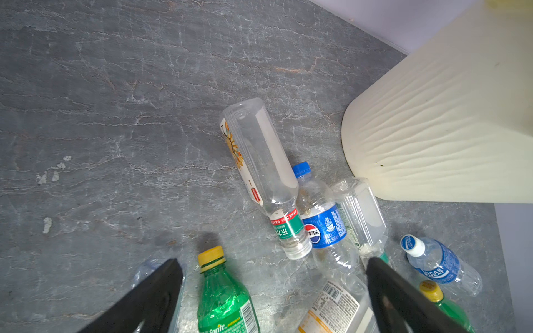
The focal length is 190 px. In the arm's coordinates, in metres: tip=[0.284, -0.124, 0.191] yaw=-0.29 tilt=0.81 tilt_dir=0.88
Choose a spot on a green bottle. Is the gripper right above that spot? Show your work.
Green bottle: pixel (226, 312)
Spot straight below the gripper: (218, 238)
Gap right in the image ≈ 0.006 m
Gap up in the image ≈ -0.065 m
Image right, in the arm's axes = (cos(yaw), sin(yaw)) = (cos(-0.29), sin(-0.29)) = (0.958, -0.286)
Image up, in the arm's axes = (-sin(yaw), cos(yaw)) = (0.286, 0.958)
Move = gap right × image right + gap up × image up = 0.006 × (0.958, -0.286) + (-0.065) × (0.286, 0.958) = (-0.013, -0.064) m
Target = tip + move = (0.284, -0.124) + (-0.013, -0.064) = (0.271, -0.188) m
Length of the move = √((-0.013)² + (-0.064)²) = 0.065 m
Lined up (within 0.02 m)? 0.065 ≥ 0.02, so no
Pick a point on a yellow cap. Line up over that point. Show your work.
Yellow cap: pixel (211, 258)
Spot straight below the gripper: (218, 238)
Gap right in the image ≈ -0.010 m
Gap up in the image ≈ -0.019 m
Image right, in the arm's axes = (cos(yaw), sin(yaw)) = (cos(-0.29), sin(-0.29)) = (0.958, -0.286)
Image up, in the arm's axes = (-sin(yaw), cos(yaw)) = (0.286, 0.958)
Move = gap right × image right + gap up × image up = -0.010 × (0.958, -0.286) + (-0.019) × (0.286, 0.958) = (-0.015, -0.015) m
Target = tip + move = (0.284, -0.124) + (-0.015, -0.015) = (0.269, -0.139) m
Length of the move = √((-0.015)² + (-0.015)²) = 0.021 m
Lined up before moving (within 0.02 m)? 0.021 ≥ 0.02, so no
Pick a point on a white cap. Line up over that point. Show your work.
White cap: pixel (413, 245)
Spot straight below the gripper: (218, 238)
Gap right in the image ≈ 0.329 m
Gap up in the image ≈ -0.023 m
Image right, in the arm's axes = (cos(yaw), sin(yaw)) = (cos(-0.29), sin(-0.29)) = (0.958, -0.286)
Image up, in the arm's axes = (-sin(yaw), cos(yaw)) = (0.286, 0.958)
Move = gap right × image right + gap up × image up = 0.329 × (0.958, -0.286) + (-0.023) × (0.286, 0.958) = (0.309, -0.116) m
Target = tip + move = (0.284, -0.124) + (0.309, -0.116) = (0.593, -0.240) m
Length of the move = √(0.309² + (-0.116)²) = 0.330 m
Lined up before moving (within 0.02 m)? 0.330 ≥ 0.02, so no
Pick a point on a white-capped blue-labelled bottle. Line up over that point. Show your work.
White-capped blue-labelled bottle: pixel (430, 257)
Spot straight below the gripper: (218, 238)
Gap right in the image ≈ 0.355 m
Gap up in the image ≈ -0.041 m
Image right, in the arm's axes = (cos(yaw), sin(yaw)) = (cos(-0.29), sin(-0.29)) = (0.958, -0.286)
Image up, in the arm's axes = (-sin(yaw), cos(yaw)) = (0.286, 0.958)
Move = gap right × image right + gap up × image up = 0.355 × (0.958, -0.286) + (-0.041) × (0.286, 0.958) = (0.328, -0.141) m
Target = tip + move = (0.284, -0.124) + (0.328, -0.141) = (0.612, -0.265) m
Length of the move = √(0.328² + (-0.141)²) = 0.357 m
Lined up before moving (within 0.02 m)? 0.357 ≥ 0.02, so no
